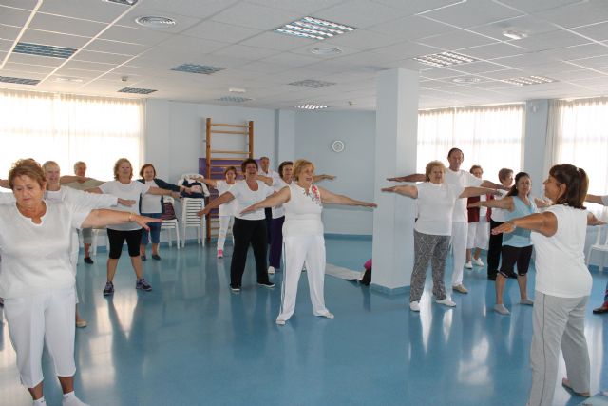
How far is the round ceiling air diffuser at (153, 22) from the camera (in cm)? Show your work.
Endpoints: (134, 19), (176, 23)
Real size ≈ 36.0 cm
Size in the image = √((176 - 134)² + (23 - 19)²) = 42 px
Focal length ≈ 480 px
Depth = focal length × real size / size in the image = 480 × 36.0 / 42 = 411.4 cm
